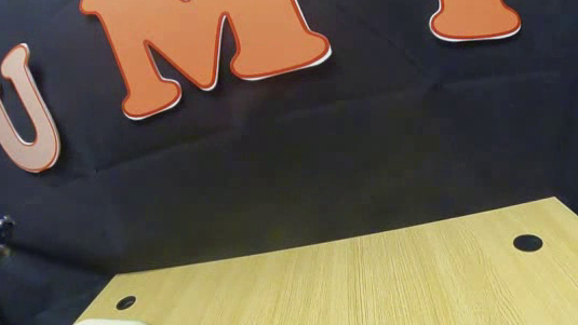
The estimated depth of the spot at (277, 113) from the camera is 56.7 cm.
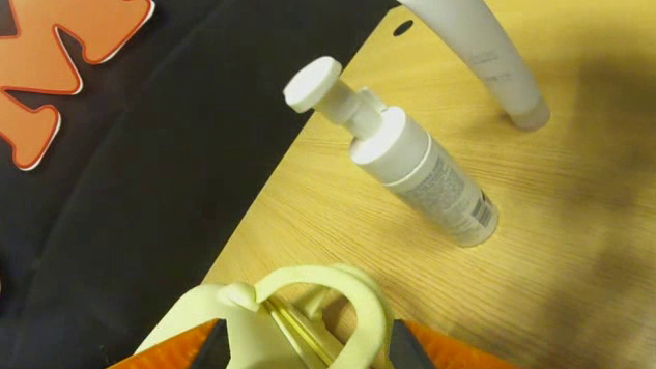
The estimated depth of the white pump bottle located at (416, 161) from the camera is 19.9 cm.
